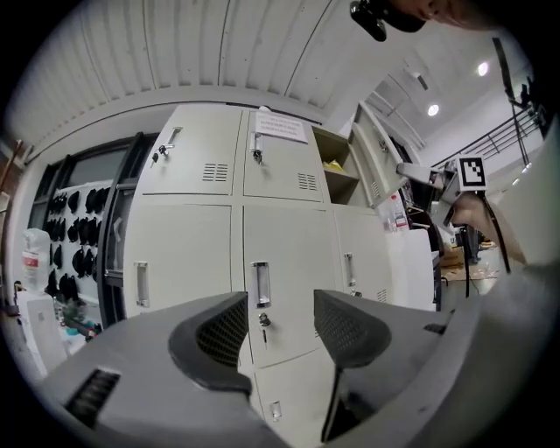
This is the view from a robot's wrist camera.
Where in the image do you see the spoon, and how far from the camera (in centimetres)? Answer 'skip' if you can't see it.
skip
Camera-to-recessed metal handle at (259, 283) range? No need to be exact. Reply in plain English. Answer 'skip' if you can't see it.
It's about 29 cm away.
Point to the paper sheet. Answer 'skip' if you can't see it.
(280, 126)
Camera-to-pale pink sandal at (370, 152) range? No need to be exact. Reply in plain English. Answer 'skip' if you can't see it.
skip
